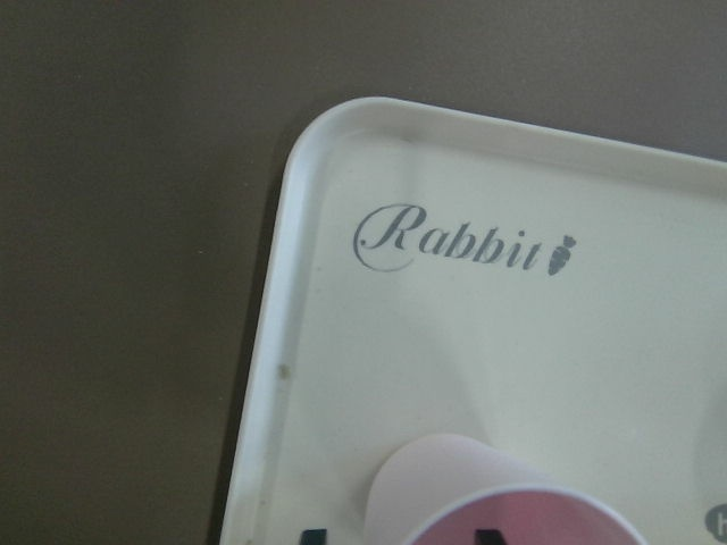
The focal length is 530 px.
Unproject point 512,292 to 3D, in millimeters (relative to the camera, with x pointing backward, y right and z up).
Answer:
(-209, 59, -7)

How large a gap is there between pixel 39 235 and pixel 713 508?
286 millimetres

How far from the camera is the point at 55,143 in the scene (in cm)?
19.7

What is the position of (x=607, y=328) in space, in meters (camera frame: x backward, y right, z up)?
(-0.213, 0.098, -0.021)

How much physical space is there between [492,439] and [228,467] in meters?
0.102

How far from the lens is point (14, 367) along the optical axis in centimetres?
19.3

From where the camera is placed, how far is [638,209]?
0.216 metres

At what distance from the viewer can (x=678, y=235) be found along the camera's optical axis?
0.713 feet

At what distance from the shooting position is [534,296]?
210 mm

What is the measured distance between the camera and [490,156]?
0.690 ft

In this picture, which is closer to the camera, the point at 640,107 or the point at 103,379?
the point at 103,379

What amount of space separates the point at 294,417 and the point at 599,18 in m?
0.204

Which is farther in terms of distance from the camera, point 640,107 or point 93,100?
point 640,107

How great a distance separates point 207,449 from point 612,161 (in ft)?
0.638

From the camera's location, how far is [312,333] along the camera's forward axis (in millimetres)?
201

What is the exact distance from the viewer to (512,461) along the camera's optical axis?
0.204 meters

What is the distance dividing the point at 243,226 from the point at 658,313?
17.0 centimetres

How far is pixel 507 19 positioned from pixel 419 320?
127 millimetres

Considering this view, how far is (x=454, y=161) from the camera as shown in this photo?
209 mm

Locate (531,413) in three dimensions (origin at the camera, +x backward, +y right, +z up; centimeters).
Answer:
(-20.9, 6.6, -5.5)
